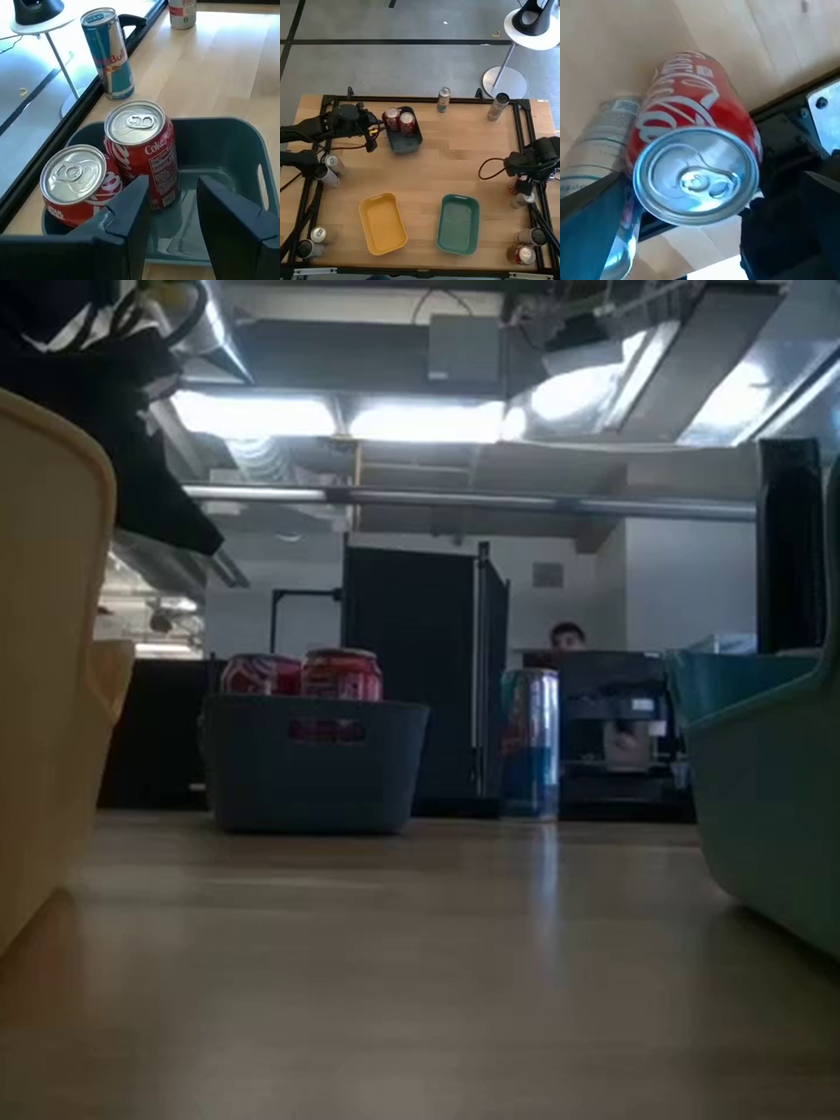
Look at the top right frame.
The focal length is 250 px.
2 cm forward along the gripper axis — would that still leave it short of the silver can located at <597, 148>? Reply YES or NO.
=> YES
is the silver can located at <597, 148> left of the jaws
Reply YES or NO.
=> YES
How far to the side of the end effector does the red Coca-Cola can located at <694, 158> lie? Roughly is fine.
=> left 1 cm
